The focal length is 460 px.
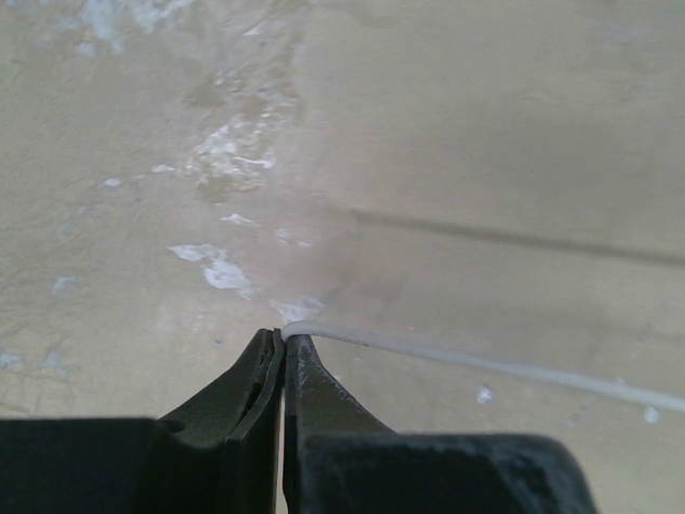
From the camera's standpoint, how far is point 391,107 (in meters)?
0.181

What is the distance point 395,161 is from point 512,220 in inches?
2.06

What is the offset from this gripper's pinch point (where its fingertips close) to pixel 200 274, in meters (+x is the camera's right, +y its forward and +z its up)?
(-0.042, 0.046, 0.019)

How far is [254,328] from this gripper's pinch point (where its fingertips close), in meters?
0.054

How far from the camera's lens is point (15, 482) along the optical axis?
0.093 feet

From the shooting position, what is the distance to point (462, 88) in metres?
0.180

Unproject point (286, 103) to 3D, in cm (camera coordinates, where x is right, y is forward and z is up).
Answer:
(-2.2, 18.1, 6.1)

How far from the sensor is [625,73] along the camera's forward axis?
17.9cm

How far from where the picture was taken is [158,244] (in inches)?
7.51

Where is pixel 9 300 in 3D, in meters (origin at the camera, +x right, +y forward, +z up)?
(-0.150, 0.195, -0.020)

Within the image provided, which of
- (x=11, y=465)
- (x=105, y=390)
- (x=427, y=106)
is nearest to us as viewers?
(x=11, y=465)

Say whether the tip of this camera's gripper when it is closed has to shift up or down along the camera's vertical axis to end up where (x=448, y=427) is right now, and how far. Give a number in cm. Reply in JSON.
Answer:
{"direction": "down", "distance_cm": 4.9}

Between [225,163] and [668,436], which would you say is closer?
[225,163]

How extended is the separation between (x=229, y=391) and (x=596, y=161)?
167 millimetres

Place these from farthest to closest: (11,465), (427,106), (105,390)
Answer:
(105,390) → (427,106) → (11,465)

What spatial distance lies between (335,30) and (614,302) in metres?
0.156

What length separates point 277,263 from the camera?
19.2 centimetres

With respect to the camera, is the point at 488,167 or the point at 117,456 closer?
the point at 117,456

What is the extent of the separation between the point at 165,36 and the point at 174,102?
2.5 cm

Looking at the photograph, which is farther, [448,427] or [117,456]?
[448,427]

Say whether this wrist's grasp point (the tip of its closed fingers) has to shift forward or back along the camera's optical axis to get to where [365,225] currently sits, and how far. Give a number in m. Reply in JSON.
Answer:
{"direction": "forward", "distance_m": 0.042}

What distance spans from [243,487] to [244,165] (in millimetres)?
150

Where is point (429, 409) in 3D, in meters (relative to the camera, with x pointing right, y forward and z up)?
(0.038, 0.204, -0.067)

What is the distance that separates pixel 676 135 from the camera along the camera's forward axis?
0.183 meters

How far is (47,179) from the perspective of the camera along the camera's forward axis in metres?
0.186

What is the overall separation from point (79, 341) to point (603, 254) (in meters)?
0.226

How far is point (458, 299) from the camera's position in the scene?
0.639 ft
